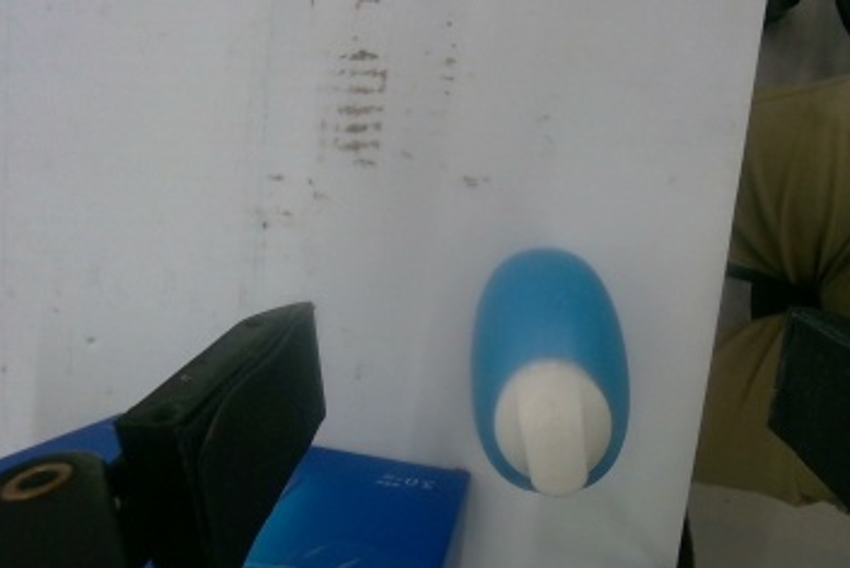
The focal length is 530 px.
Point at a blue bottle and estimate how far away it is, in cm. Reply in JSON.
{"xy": [546, 344], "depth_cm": 16.7}
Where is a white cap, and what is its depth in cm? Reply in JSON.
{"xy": [554, 421], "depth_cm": 14.0}
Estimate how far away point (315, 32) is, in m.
0.33
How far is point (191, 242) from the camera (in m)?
0.35
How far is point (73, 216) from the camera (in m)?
0.35
